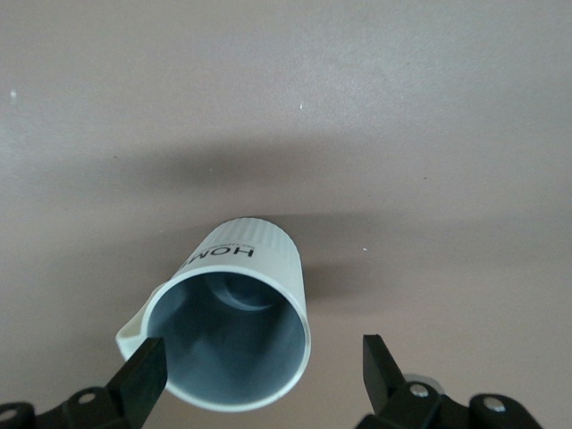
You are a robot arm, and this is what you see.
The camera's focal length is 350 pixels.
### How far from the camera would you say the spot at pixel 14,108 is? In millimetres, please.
235 mm

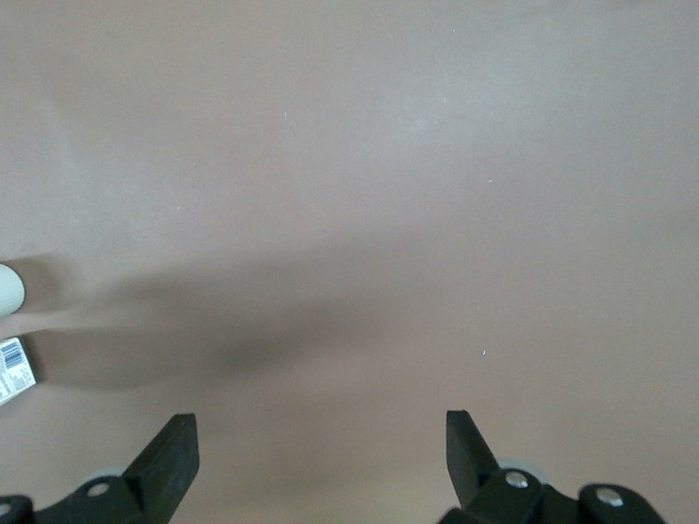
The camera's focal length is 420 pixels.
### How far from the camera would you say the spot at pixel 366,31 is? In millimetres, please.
490 mm

